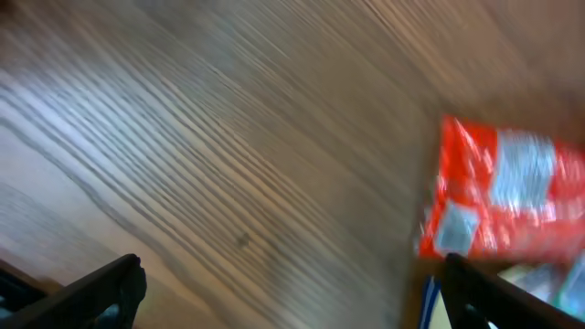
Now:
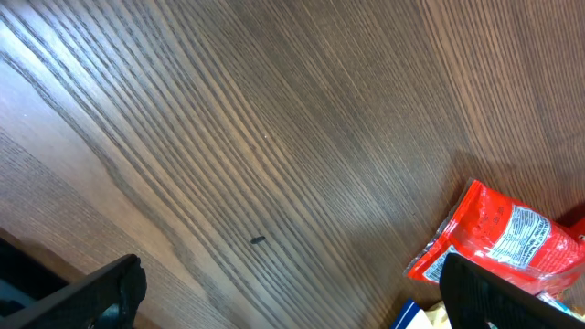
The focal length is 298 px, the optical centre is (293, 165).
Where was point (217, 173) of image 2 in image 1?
[182, 176]
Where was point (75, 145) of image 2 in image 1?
[56, 177]
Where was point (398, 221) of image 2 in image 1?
[384, 191]
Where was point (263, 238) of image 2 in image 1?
[246, 236]
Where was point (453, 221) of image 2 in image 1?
[442, 176]
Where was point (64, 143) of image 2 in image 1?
[47, 177]
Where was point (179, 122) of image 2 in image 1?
[135, 133]
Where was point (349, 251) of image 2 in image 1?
[342, 235]
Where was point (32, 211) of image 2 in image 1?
[37, 248]
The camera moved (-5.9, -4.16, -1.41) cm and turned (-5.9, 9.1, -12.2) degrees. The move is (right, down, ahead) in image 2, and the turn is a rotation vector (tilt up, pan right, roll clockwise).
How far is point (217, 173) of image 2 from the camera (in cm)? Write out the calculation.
Match in image 1: (182, 176)
Lens distortion: small
With the camera's turn undone = (182, 176) rotated by (5.9, -9.1, 12.2) degrees = (127, 114)
Parallax in x = 127 - 217 = -90 px
Pixels from centre = 127 - 293 = -166 px
Depth = (focal length * move right - pixels from centre * move ahead) / parallax = (298 * (-5.9) - (-166) * (-1.41)) / (-90) = (-1758.2 - 234.06) / (-90) = -1992.26 / (-90) = 22.1 cm
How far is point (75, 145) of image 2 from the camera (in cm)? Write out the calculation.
Match in image 1: (56, 177)
Lens distortion: small
With the camera's turn undone = (56, 177) rotated by (5.9, -9.1, 12.2) degrees = (-29, 81)
Parallax in x = -29 - 75 = -104 px
Pixels from centre = -29 - 293 = -322 px
Depth = (focal length * move right - pixels from centre * move ahead) / parallax = (298 * (-5.9) - (-322) * (-1.41)) / (-104) = (-1758.2 - 454.02) / (-104) = -2212.22 / (-104) = 21.3 cm
